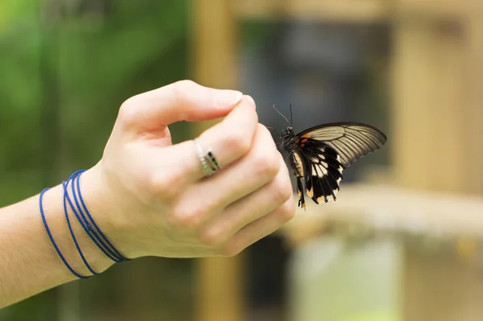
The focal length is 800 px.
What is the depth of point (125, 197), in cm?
39.0
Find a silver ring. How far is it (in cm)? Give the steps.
Position in the image: (207, 159)
Endpoints: (195, 138), (213, 173)
Size in pixels = √((213 − 195)² + (173 − 138)²) = 39 px
Actual size ≈ 1.8 cm
Depth = focal length × actual size ÷ size in pixels = 800 × 1.8 ÷ 39 = 36.9 cm
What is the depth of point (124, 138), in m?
0.39
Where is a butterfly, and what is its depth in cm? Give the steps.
Position in the image: (326, 154)
Endpoints: (293, 171), (377, 129)
Size in pixels = √((377 − 293)² + (171 − 129)²) = 94 px
Actual size ≈ 5.5 cm
Depth = focal length × actual size ÷ size in pixels = 800 × 5.5 ÷ 94 = 46.8 cm
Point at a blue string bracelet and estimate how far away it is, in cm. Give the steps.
Position in the image: (71, 229)
Endpoints: (62, 182), (92, 273)
Size in pixels = √((92 − 62)² + (273 − 182)²) = 96 px
Actual size ≈ 5.1 cm
Depth = focal length × actual size ÷ size in pixels = 800 × 5.1 ÷ 96 = 42.5 cm
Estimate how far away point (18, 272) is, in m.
0.44
